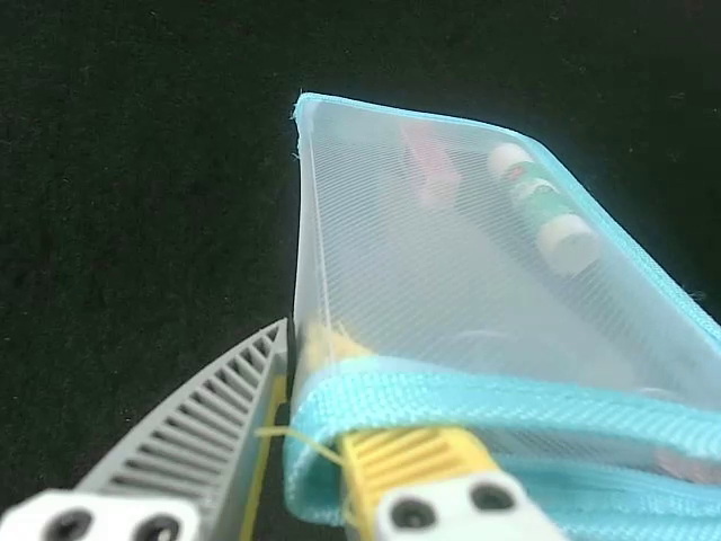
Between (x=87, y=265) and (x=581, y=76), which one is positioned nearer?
(x=87, y=265)

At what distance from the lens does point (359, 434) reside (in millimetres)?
93

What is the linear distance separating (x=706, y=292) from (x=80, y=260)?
308 mm

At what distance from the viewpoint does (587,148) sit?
296 millimetres

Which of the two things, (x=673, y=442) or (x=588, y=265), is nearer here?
(x=673, y=442)

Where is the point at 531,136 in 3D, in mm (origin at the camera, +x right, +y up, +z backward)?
(105, 73, -295)

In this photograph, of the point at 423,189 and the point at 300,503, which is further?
the point at 423,189

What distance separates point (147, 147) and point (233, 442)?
21.8 centimetres

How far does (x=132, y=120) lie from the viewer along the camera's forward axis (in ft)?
0.902

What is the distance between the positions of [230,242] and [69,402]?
97mm

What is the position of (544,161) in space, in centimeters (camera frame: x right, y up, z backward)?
(10.8, 5.6, -28.2)

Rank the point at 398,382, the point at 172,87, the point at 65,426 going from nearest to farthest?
the point at 398,382 < the point at 65,426 < the point at 172,87

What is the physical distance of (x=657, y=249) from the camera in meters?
0.269

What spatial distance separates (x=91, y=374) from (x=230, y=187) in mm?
108

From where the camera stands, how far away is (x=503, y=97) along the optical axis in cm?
30.9

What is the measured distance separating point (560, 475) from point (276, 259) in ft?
0.531

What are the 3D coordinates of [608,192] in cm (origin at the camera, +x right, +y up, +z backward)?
(14.4, 3.9, -28.3)

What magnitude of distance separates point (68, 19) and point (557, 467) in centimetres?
33.9

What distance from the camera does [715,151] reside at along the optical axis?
0.989 feet

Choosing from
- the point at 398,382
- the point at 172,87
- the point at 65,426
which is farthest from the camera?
the point at 172,87

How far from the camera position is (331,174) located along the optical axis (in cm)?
25.9

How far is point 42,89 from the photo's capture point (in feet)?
0.911

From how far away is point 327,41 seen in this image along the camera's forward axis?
315mm
